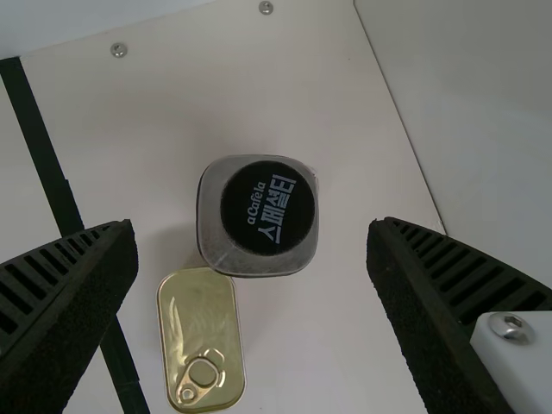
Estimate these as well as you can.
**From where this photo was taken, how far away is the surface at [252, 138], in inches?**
about 12.1 inches

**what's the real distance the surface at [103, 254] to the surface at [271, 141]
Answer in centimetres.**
about 23.2 centimetres

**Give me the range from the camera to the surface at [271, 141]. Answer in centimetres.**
about 30.9 centimetres

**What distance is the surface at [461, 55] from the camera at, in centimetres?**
about 23.9 centimetres

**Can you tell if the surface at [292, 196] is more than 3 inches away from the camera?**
yes

